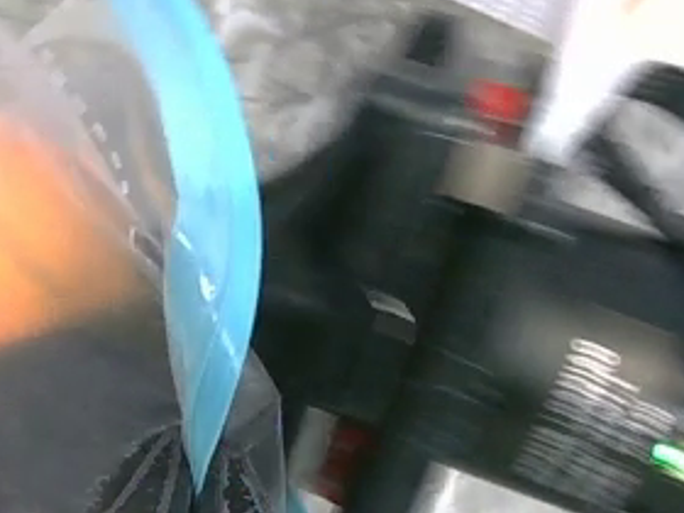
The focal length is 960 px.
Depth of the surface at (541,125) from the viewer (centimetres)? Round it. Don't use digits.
fifteen centimetres
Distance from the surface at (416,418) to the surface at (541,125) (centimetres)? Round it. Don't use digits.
five centimetres
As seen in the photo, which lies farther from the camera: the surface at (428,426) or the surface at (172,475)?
the surface at (428,426)
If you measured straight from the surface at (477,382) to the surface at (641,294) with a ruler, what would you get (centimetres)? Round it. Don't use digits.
three centimetres
